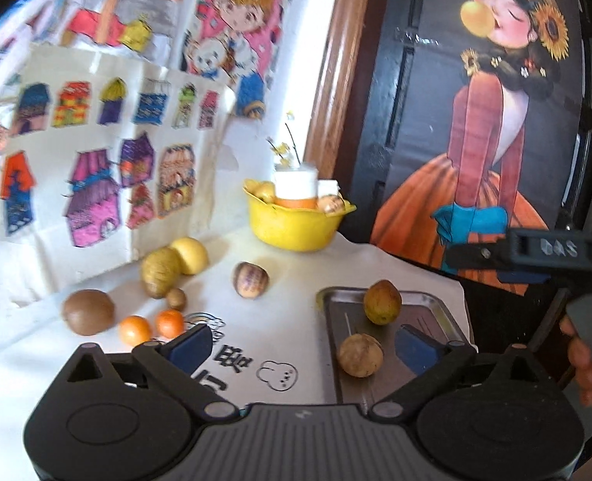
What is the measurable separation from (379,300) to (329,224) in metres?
0.19

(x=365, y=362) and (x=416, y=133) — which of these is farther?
(x=416, y=133)

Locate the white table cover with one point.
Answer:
(285,329)

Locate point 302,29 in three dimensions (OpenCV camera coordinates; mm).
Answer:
(12, -483, 523)

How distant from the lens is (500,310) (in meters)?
0.78

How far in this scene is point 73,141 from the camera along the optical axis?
0.22 m

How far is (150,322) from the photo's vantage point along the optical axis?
292 millimetres

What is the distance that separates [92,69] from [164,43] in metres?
0.11

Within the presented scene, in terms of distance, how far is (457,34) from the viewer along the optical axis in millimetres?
568

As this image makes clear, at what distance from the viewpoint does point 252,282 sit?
1.181 feet

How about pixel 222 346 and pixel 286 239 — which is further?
pixel 286 239

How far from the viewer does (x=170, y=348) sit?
0.311 feet

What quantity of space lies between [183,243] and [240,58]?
32.4cm

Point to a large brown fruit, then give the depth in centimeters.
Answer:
(88, 311), 23.1 centimeters

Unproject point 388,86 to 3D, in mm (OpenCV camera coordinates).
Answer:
(255, -439, 695)

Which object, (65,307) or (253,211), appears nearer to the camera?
(65,307)

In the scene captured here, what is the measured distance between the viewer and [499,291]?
0.76 meters

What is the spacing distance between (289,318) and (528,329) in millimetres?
969

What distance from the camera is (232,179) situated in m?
0.53
